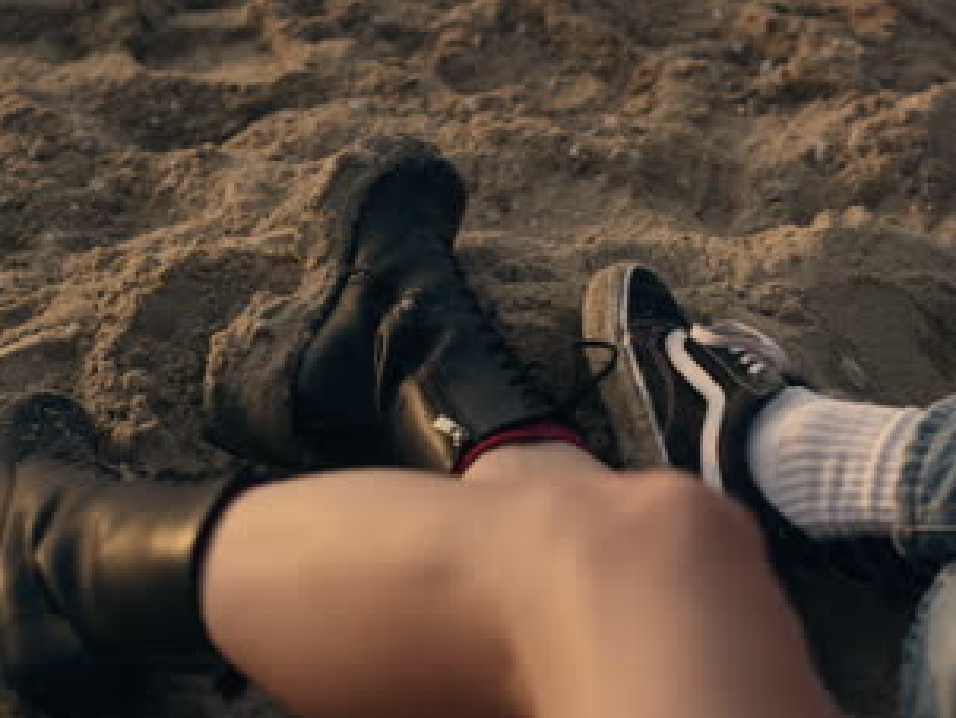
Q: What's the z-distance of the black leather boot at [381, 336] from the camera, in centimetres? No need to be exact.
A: 157
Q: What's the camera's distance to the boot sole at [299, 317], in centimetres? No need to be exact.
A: 161
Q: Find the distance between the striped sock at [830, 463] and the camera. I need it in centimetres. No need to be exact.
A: 146
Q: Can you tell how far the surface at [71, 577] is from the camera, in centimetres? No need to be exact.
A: 134
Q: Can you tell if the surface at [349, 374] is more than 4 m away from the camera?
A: No.
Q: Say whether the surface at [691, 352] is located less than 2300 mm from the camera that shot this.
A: Yes.
